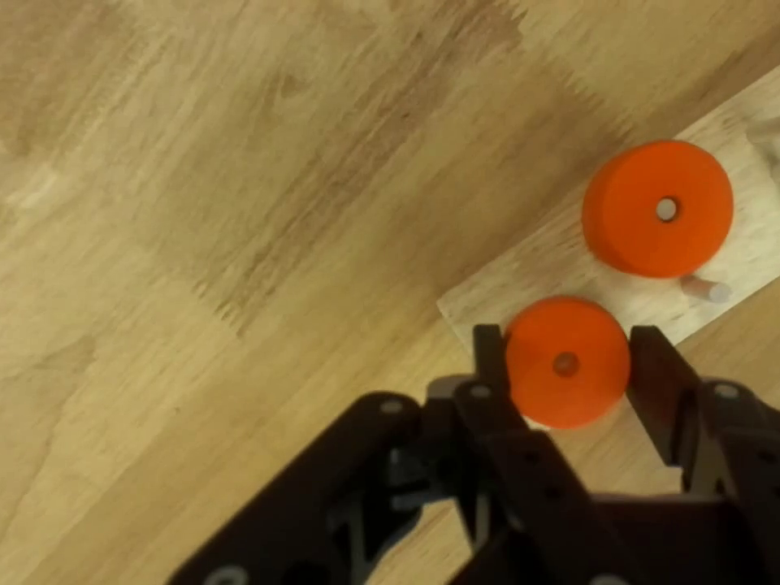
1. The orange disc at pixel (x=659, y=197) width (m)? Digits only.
0.039
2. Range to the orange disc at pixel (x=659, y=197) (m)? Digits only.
0.158
